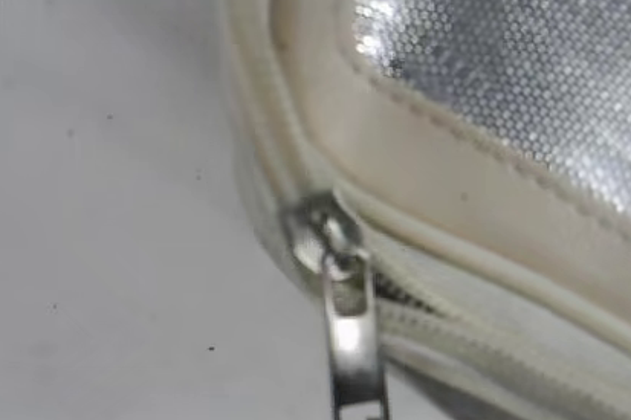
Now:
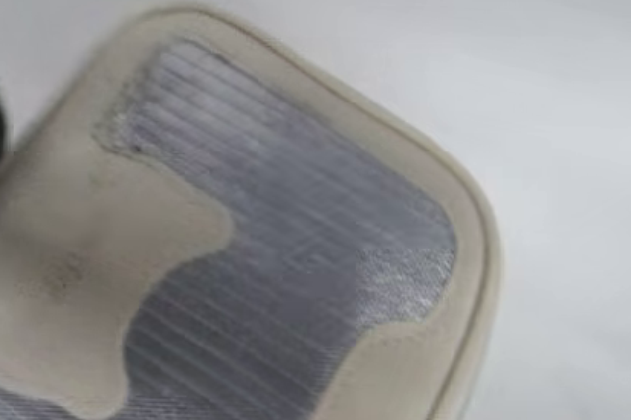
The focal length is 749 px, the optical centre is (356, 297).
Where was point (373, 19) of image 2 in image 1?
out of view
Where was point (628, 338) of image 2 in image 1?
out of view
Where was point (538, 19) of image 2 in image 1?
out of view
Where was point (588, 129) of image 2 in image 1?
out of view
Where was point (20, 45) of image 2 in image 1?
out of view
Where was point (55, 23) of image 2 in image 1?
out of view
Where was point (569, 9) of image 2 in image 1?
out of view
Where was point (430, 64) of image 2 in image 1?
out of view
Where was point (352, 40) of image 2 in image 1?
out of view
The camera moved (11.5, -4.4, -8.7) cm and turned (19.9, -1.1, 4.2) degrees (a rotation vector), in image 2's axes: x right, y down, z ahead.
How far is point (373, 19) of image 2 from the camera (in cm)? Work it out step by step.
In image 1: out of view, so can't triangulate
Estimated depth ≈ 43.5 cm
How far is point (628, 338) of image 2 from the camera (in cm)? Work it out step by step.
In image 1: out of view, so can't triangulate
Estimated depth ≈ 36.2 cm
